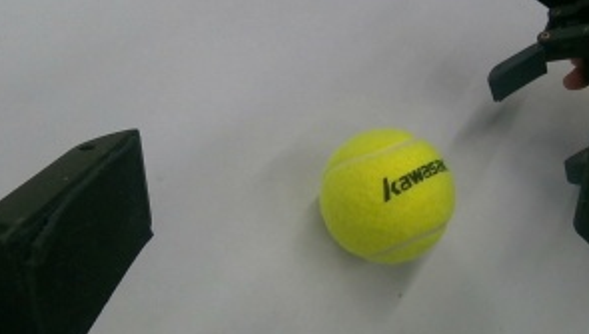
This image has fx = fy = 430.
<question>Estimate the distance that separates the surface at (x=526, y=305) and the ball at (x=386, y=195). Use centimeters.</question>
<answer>Approximately 13 centimeters.</answer>
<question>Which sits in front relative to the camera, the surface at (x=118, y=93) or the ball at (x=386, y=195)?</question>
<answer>The ball at (x=386, y=195) is nearer the lens.</answer>
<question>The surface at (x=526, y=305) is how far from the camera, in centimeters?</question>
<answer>25 centimeters or so.</answer>
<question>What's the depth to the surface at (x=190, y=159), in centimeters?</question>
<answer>I'd estimate 24 centimeters.</answer>
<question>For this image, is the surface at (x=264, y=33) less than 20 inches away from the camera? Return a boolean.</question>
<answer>True</answer>
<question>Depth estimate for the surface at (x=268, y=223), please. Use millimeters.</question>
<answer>I'd say 234 millimeters.</answer>
